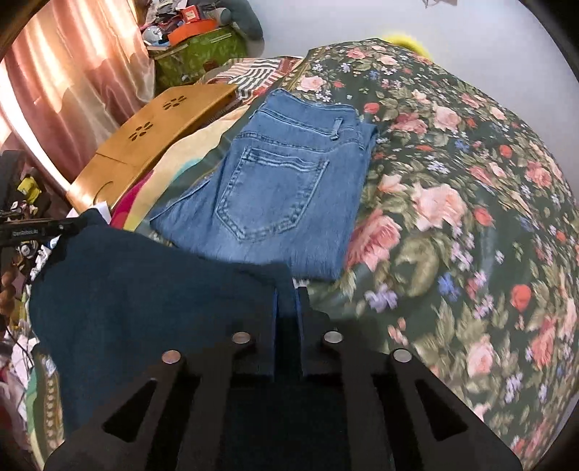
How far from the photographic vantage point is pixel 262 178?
10.16 inches

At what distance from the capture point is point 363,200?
0.203 meters

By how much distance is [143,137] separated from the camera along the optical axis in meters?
0.423

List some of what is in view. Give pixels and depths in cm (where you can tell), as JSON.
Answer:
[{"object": "cloth", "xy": [145, 290]}, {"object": "floral bedspread", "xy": [452, 181], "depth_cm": 15.5}]

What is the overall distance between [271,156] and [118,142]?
495 millimetres

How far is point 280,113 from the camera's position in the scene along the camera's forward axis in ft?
0.996

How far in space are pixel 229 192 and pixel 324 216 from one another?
122 mm

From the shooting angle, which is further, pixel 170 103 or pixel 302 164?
pixel 170 103

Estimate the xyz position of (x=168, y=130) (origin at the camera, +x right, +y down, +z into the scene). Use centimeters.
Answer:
(-26.3, -24.9, 41.5)

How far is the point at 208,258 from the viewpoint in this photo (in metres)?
0.218

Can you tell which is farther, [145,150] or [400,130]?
[145,150]

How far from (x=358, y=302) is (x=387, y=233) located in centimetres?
5.9

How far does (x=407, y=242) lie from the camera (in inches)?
5.48

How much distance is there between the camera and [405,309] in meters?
0.120

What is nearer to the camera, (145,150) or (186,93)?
(145,150)

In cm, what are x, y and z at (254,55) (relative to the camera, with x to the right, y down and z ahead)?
(-19.9, -124.2, 112.0)

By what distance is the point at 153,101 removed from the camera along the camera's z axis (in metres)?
0.532

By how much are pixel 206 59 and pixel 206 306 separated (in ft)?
4.389
